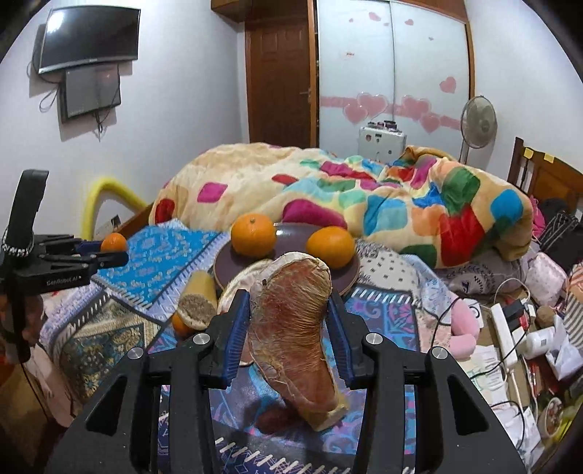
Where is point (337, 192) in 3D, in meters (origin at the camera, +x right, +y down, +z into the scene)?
(0.153, -0.144, 0.637)

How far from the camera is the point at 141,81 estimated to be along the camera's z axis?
40.21 inches

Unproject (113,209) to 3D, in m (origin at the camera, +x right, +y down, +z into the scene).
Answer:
(-1.090, -0.209, 1.123)

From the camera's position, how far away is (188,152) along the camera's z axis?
176.2 centimetres

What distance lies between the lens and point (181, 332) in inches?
7.91

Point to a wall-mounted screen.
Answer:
(89, 38)

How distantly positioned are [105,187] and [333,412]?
4.819 ft

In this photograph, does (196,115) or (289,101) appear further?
(289,101)

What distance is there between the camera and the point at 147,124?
4.028 feet

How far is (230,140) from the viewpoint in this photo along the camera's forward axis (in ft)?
8.064

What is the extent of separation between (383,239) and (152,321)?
49.5 centimetres

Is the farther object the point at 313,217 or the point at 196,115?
the point at 196,115

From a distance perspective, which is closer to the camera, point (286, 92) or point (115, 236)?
point (115, 236)

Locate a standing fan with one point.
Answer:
(478, 122)

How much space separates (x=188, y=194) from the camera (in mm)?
714

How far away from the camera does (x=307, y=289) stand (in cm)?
11.1

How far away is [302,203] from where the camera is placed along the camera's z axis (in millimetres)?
517

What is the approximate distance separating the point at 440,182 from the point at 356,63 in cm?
162.5

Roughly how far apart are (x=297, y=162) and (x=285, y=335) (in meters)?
0.872

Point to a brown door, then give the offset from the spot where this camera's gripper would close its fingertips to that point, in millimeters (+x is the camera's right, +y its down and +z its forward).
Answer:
(279,73), offset (-68, -2034, 2003)

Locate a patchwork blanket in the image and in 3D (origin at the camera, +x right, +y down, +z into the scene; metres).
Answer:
(364, 197), at (0.216, -0.120, 0.575)
